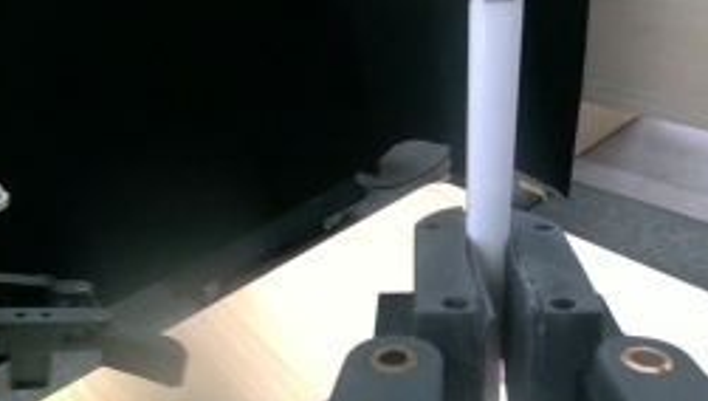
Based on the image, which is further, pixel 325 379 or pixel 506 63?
pixel 325 379

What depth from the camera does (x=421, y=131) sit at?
1868mm

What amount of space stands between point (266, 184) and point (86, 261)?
0.450m

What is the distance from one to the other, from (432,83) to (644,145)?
0.765 meters

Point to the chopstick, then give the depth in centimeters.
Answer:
(495, 55), 8.2 centimeters

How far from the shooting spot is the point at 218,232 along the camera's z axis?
158.5 centimetres

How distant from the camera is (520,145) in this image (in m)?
1.582

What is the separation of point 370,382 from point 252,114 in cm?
148.4

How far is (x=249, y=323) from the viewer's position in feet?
1.727

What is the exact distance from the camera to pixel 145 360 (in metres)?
0.304

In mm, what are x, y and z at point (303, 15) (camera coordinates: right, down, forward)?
(-114, -436, 1485)

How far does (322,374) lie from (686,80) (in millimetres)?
1399

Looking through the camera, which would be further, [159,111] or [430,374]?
[159,111]

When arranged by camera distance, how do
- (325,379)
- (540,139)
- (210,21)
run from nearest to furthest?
(325,379), (210,21), (540,139)

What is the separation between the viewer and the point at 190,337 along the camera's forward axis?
1.722 ft

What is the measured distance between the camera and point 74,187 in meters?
1.336

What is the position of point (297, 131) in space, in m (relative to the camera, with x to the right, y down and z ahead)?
(-0.138, -0.177, 1.607)

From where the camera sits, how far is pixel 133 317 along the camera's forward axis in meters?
1.540
